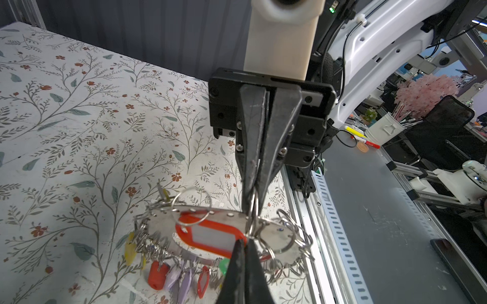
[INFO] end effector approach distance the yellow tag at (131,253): 9.4 cm
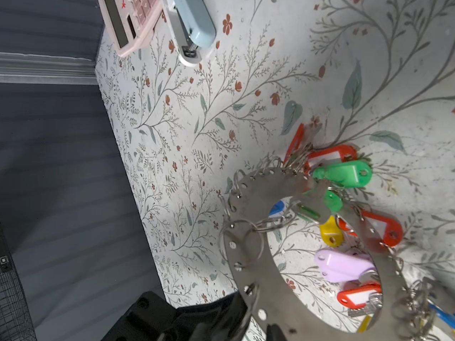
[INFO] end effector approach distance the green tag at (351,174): 11.7 cm
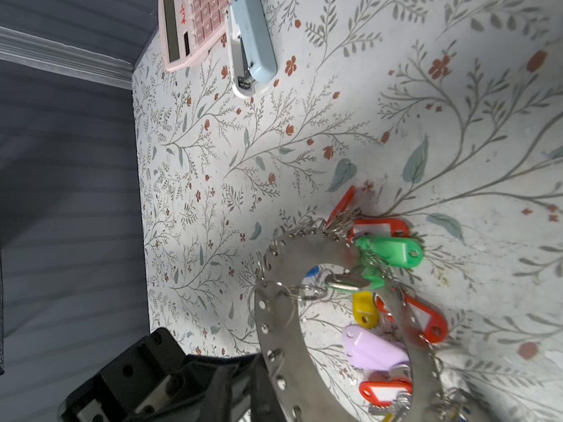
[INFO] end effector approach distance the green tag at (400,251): 11.2 cm
